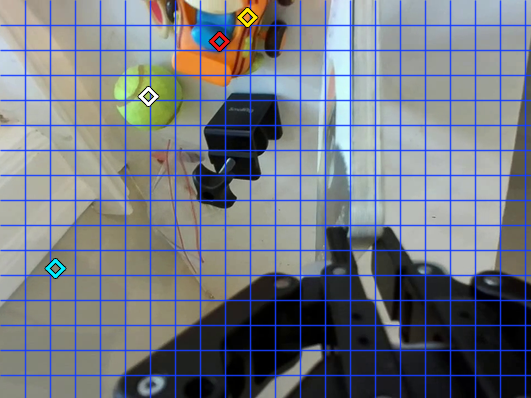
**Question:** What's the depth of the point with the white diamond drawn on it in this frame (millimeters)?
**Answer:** 396 millimetres.

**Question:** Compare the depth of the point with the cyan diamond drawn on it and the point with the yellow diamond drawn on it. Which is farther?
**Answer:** The point with the cyan diamond drawn on it.

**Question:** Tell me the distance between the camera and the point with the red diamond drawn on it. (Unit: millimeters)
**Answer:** 315 millimetres.

